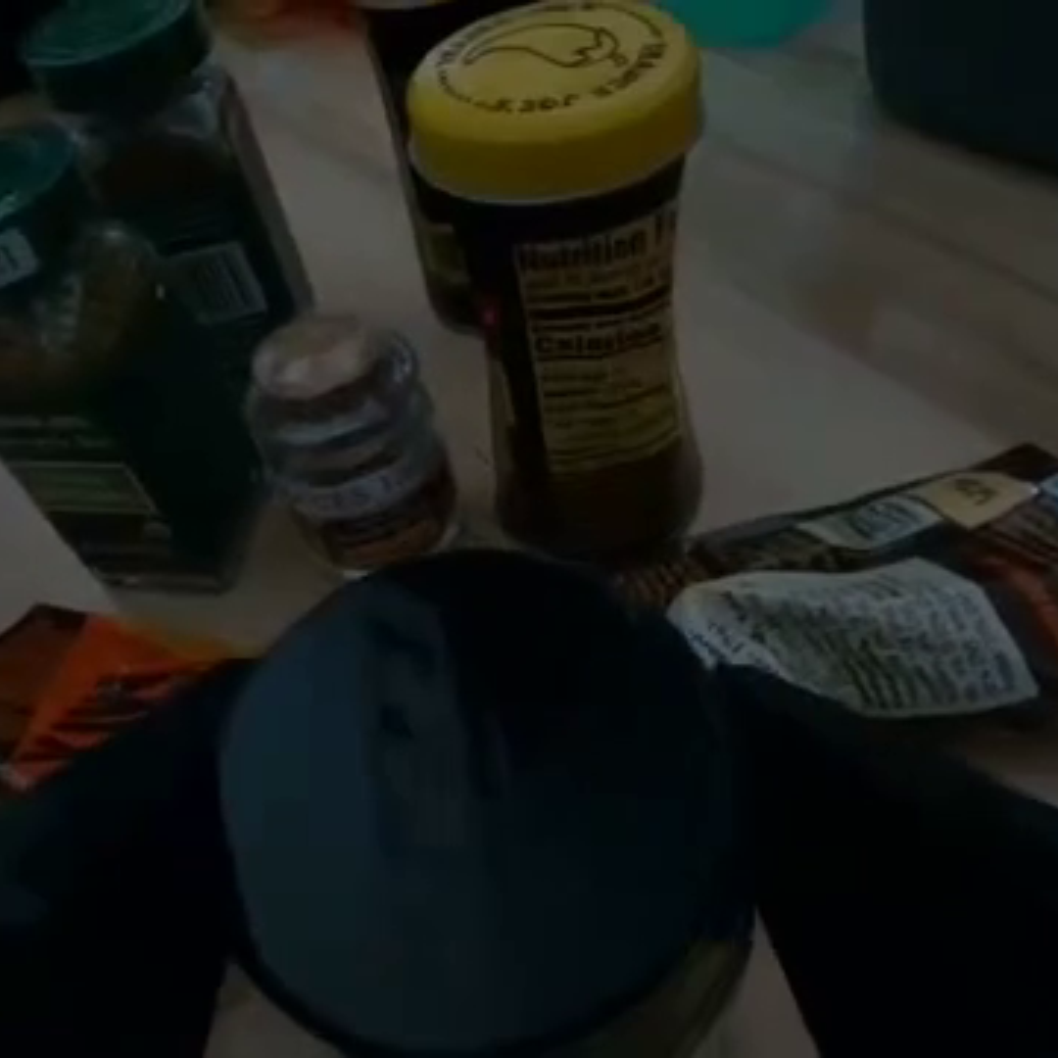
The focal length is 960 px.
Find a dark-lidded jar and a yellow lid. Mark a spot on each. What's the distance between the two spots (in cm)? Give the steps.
Dark-lidded jar: pixel (66, 351), depth ≈ 19.2 cm
Yellow lid: pixel (556, 104), depth ≈ 14.7 cm
Difference in the image plane ≈ 9.6 cm
Depth difference = 19.2 - 14.7 = 4.5 cm
Distance = √(difference in the image plane² + depth difference²) = √(9.6² + 4.5²) = 10.6 cm
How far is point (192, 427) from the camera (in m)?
0.22
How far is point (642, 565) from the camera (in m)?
0.22
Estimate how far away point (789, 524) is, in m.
0.21
